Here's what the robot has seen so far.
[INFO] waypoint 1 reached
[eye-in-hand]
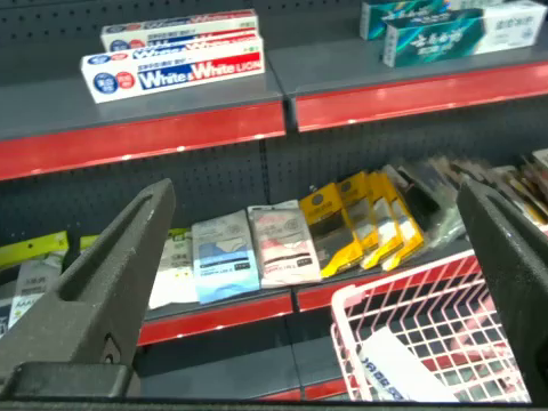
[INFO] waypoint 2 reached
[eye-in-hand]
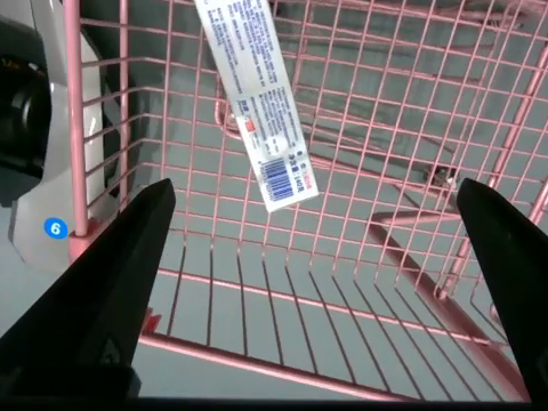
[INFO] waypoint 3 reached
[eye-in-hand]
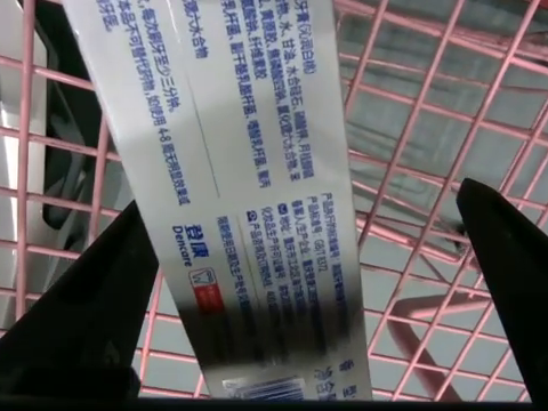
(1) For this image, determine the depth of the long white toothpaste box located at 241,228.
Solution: 7.7 centimetres.
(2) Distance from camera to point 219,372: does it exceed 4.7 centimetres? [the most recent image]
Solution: Yep.
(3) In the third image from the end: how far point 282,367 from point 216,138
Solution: 81.0 centimetres.
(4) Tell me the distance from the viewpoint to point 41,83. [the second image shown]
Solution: 71.3 centimetres.
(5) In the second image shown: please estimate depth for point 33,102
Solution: 72.1 centimetres.
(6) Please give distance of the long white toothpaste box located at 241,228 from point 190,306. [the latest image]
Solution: 2.3 centimetres.
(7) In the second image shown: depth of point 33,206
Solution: 80.8 centimetres.
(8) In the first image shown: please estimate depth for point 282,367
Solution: 103.8 centimetres.
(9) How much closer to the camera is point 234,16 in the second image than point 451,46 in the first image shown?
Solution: 24.1 centimetres.
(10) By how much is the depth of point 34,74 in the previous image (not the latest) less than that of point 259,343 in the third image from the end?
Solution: 36.9 centimetres.
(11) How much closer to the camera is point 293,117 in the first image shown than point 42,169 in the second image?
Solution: 33.6 centimetres.
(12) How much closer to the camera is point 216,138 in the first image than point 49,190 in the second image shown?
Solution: 35.9 centimetres.
